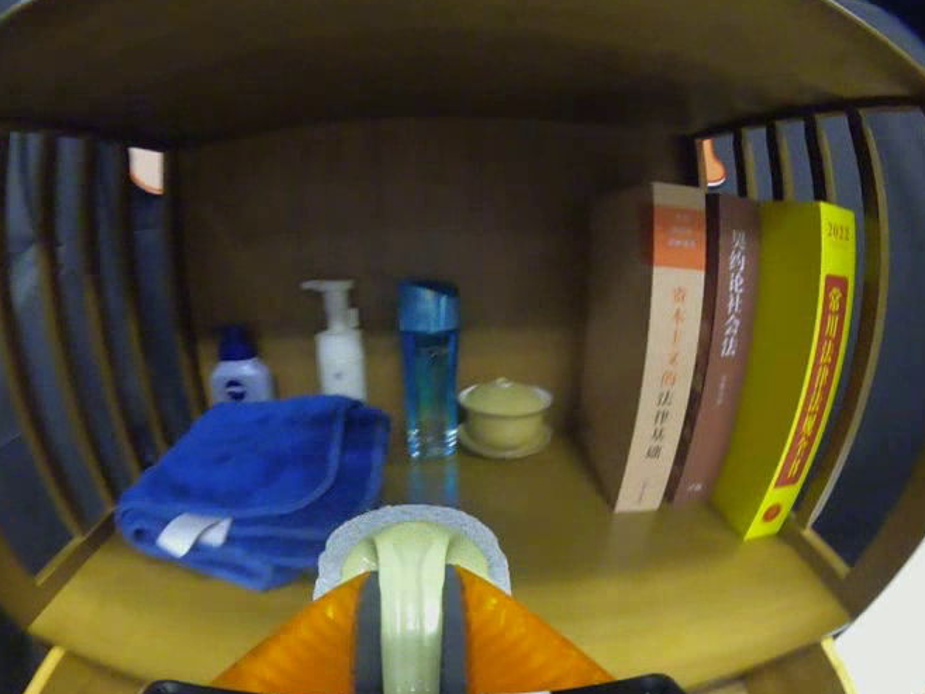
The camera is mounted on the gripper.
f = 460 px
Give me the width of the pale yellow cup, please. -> around 0.08 m
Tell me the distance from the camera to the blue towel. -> around 0.30 m
